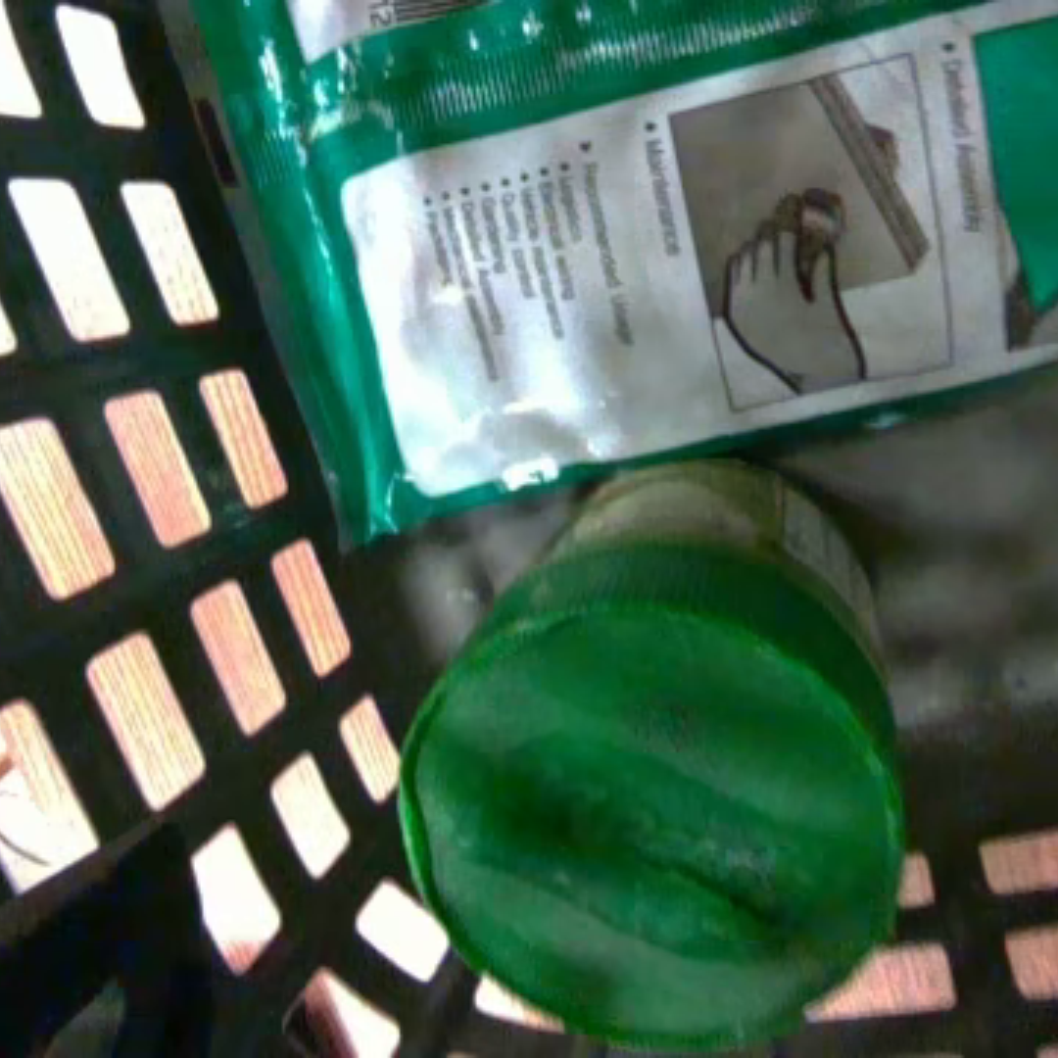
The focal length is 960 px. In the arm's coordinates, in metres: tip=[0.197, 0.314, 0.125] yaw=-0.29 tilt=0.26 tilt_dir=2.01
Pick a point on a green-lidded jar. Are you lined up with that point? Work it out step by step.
Green-lidded jar: at (650, 803)
Going straight down, the gripper lands at: (665, 749)
Offset right in the picture: about -0.002 m
Offset up in the picture: about -0.008 m
Picture right, in the arm's axes = (cos(yaw), sin(yaw)) = (cos(-0.29), sin(-0.29)) = (0.958, -0.286)
Picture up, in the arm's axes = (-sin(yaw), cos(yaw)) = (0.286, 0.958)
Move = offset right * picture right + offset up * picture up = -0.002 * (0.958, -0.286) + (-0.008) * (0.286, 0.958) = (-0.004, -0.007) m
Target = tip + move = (0.197, 0.314) + (-0.004, -0.007) = (0.193, 0.307) m
Length of the move = sqrt((-0.004)^2 + (-0.007)^2) = 0.008 m
Lined up (within 0.02 m)? 0.008 < 0.02, so yes
